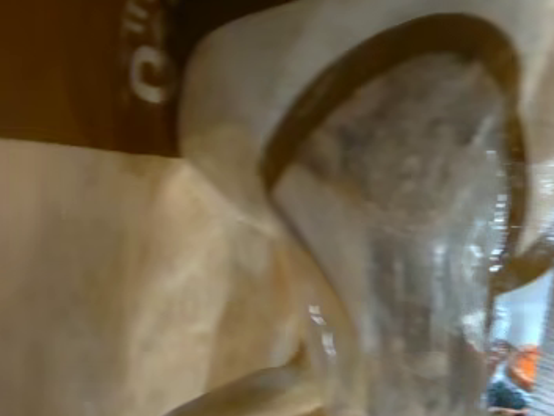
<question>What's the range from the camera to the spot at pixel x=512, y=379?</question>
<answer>Approximately 129mm</answer>
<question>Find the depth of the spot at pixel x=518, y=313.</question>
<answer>Approximately 119mm</answer>
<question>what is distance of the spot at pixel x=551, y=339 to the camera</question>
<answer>Approximately 138mm</answer>
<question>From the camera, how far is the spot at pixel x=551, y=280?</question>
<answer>Approximately 133mm</answer>
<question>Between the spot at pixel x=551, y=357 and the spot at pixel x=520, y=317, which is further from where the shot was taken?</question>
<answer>The spot at pixel x=551, y=357</answer>
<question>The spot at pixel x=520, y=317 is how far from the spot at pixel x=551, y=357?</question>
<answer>Approximately 34mm</answer>
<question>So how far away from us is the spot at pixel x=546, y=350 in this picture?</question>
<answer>Approximately 139mm</answer>
